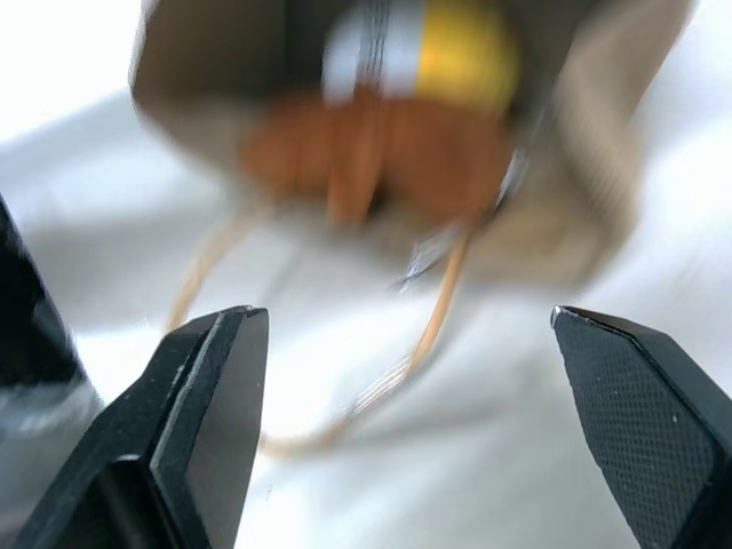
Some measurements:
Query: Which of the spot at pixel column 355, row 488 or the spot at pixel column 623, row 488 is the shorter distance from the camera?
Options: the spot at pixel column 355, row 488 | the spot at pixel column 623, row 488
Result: the spot at pixel column 623, row 488
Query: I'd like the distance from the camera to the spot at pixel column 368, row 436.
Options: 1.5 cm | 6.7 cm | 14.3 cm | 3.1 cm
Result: 14.3 cm
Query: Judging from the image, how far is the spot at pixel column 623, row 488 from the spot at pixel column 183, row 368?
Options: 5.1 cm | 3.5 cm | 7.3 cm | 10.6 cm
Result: 7.3 cm
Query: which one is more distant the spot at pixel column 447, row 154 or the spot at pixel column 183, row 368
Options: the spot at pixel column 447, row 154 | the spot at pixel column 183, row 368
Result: the spot at pixel column 447, row 154
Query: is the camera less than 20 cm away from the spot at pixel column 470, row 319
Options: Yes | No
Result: Yes
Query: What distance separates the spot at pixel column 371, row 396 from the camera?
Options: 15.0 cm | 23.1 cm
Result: 15.0 cm
